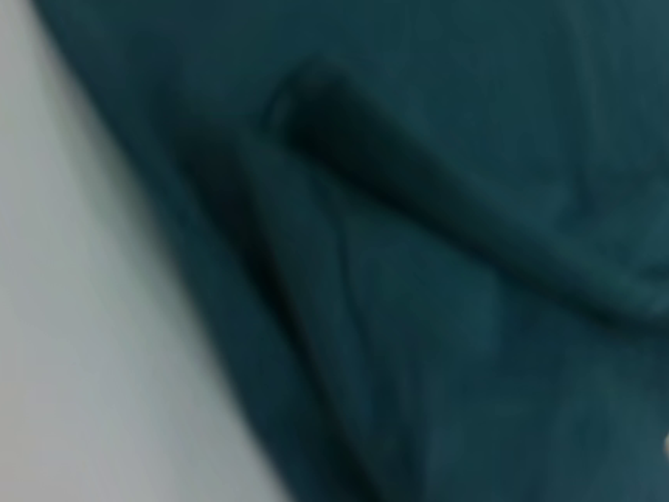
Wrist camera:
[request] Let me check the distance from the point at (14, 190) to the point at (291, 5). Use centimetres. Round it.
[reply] 17 cm
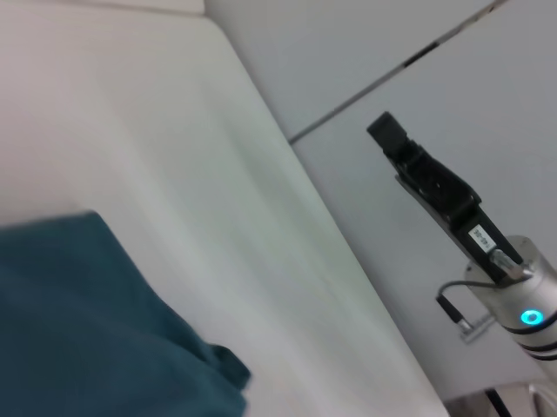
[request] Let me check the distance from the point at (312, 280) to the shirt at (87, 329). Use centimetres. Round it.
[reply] 27 cm
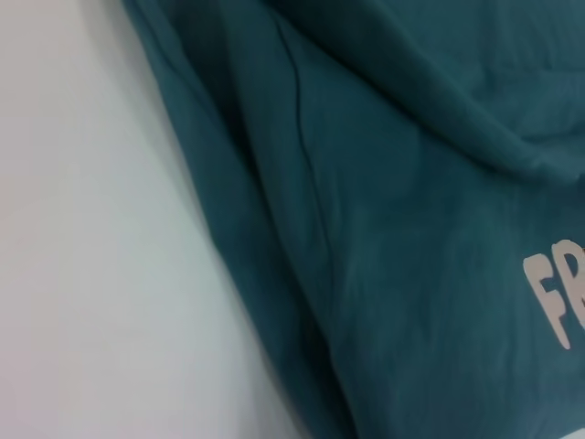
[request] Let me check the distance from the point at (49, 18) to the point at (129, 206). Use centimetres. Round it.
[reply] 7 cm
